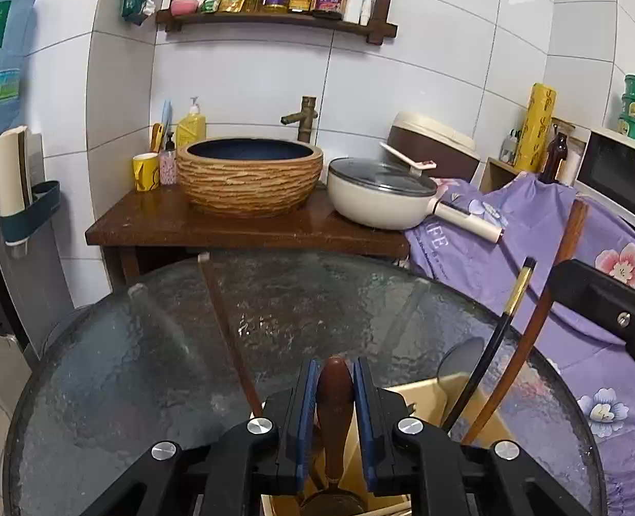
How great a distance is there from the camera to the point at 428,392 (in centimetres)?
17.6

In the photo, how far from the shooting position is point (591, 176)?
0.690 m

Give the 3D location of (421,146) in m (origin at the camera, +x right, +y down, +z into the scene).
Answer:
(0.295, -0.328, 0.839)

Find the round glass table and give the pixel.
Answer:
(131, 361)

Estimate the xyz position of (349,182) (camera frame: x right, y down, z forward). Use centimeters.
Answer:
(7.1, -17.2, 70.5)

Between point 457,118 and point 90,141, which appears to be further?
point 457,118

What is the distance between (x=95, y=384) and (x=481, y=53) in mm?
1414

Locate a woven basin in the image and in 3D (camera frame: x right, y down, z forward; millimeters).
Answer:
[249, 175], at (-144, -175, 644)

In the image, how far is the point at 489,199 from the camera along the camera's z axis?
36.97 inches

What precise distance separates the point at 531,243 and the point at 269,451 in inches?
35.55

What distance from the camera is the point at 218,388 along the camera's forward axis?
32.9 cm

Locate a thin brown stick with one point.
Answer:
(228, 335)

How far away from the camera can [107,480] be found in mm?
197

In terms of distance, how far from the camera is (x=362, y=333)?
0.442 m

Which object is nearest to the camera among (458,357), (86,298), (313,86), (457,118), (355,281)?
(458,357)

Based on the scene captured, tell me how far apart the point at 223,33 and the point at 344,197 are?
0.711 meters

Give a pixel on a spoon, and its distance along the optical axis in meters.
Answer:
(335,401), 0.104 meters

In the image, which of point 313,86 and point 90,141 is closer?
point 90,141

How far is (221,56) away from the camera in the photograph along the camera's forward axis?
852 mm

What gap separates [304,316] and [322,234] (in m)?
0.280

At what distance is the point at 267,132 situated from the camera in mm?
1005
